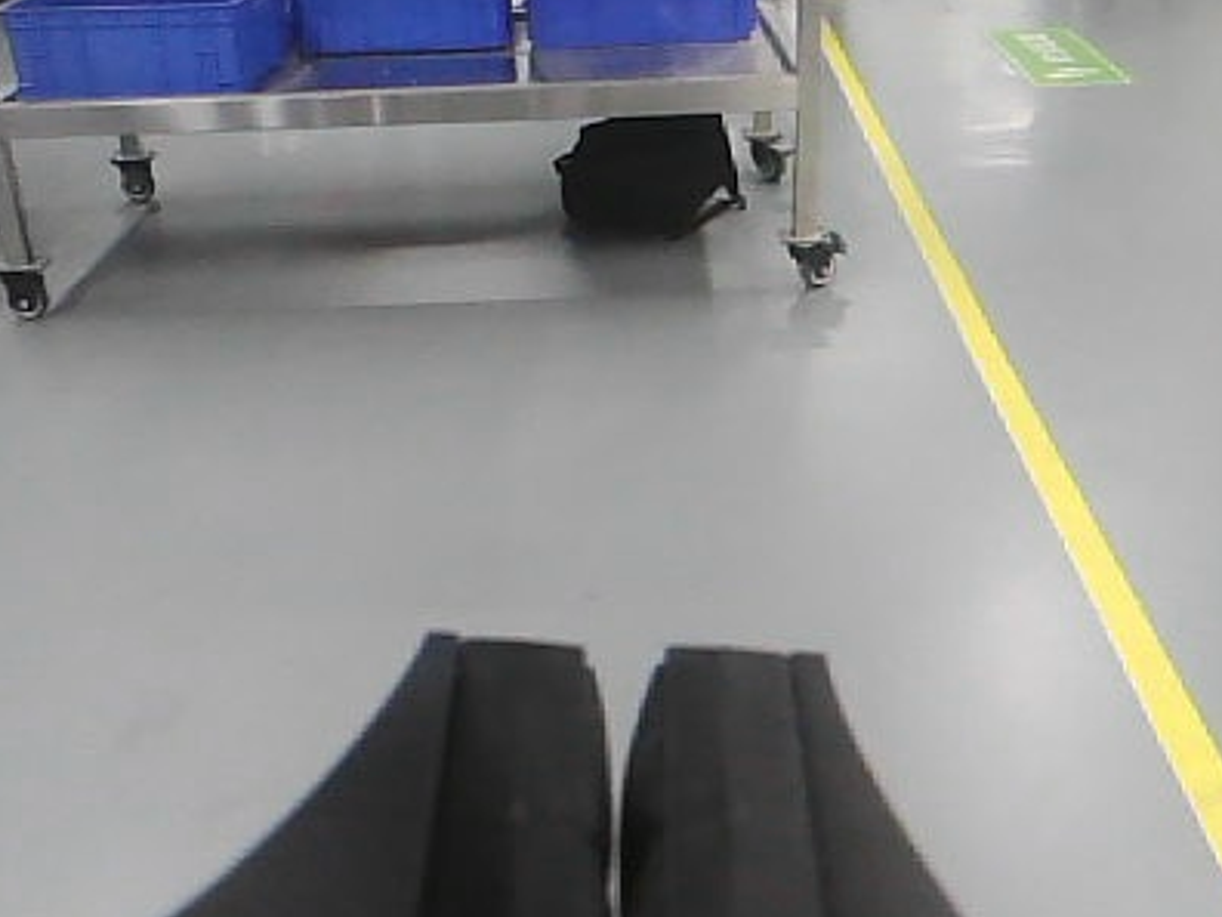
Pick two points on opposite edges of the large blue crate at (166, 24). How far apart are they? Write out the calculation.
Actual size ~ 48.4 cm
Edge pixels: (11, 31), (291, 19)
Apparent size = sqrt((291 - 11)**2 + (31 - 19)**2) = 280 px
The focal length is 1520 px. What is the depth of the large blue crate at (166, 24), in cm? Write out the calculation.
Distance from the camera = focal length * actual size / apparent size = 1520 * 48.4 / 280 = 262.7 cm
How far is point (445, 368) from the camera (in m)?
2.414
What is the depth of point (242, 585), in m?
1.855
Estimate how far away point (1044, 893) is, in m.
1.382
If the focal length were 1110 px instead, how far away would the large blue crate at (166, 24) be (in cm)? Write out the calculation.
Distance from the camera = focal length * actual size / apparent size = 1110 * 48.4 / 280 = 191.9 cm
